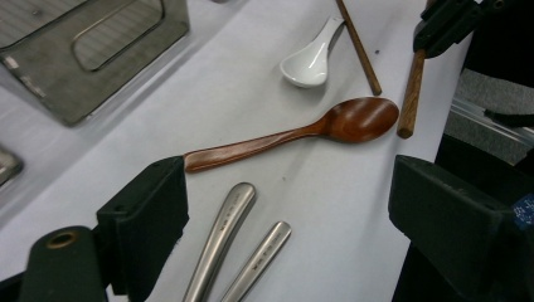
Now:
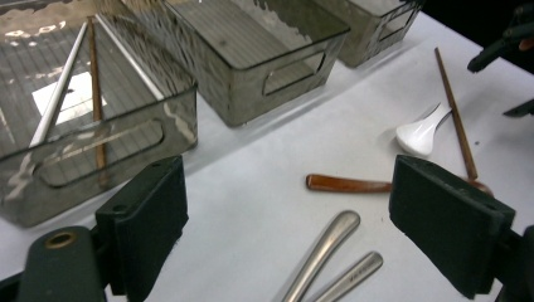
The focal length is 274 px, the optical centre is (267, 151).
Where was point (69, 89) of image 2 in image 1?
out of view
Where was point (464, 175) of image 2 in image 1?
[370, 94]
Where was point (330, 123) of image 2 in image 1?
[204, 80]
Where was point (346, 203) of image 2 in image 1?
[238, 174]
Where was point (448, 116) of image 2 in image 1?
[342, 29]
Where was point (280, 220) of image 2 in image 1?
hidden
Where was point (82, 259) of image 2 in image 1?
on the gripper
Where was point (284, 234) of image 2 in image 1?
hidden
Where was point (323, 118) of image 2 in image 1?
[193, 77]
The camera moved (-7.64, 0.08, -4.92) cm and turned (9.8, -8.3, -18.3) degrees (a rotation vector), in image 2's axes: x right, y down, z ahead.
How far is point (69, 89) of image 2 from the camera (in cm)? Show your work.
Match in image 1: out of view, so can't triangulate
Depth ≈ 27.7 cm
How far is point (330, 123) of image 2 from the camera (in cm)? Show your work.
Match in image 1: (204, 80)
Lens distortion: small
With the camera's turn undone = (204, 80) rotated by (-9.8, 8.3, 18.3) degrees = (262, 119)
Parallax in x = 262 - 330 = -68 px
Pixels from centre = 262 - 267 = -5 px
Depth = (focal length · move right - pixels from centre · move ahead) / parallax = (274 · (-7.64) - (-5) · (-4.92)) / (-68) = (-2093.36 - 24.6) / (-68) = -2117.96 / (-68) = 31.1 cm
